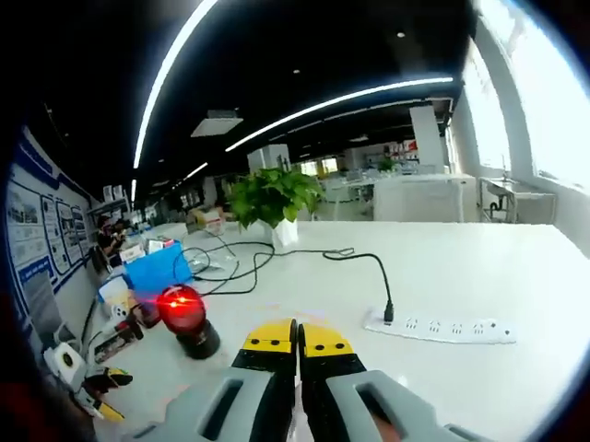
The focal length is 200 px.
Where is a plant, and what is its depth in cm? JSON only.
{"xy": [272, 198], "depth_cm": 66.1}
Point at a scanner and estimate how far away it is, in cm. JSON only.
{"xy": [184, 318], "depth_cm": 24.9}
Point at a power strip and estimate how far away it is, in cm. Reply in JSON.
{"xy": [447, 329], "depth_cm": 22.2}
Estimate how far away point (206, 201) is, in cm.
533.8
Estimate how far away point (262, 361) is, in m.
0.062
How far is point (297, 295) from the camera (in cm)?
43.4
